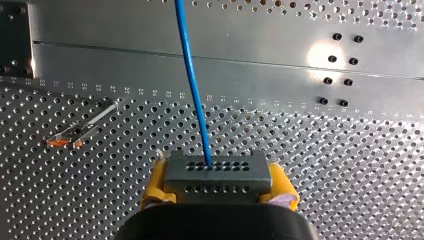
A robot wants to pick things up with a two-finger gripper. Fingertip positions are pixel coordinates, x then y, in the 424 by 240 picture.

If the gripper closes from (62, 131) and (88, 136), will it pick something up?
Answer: No

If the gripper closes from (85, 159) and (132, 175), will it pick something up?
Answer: No

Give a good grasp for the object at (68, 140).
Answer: [[74, 115], [74, 151]]

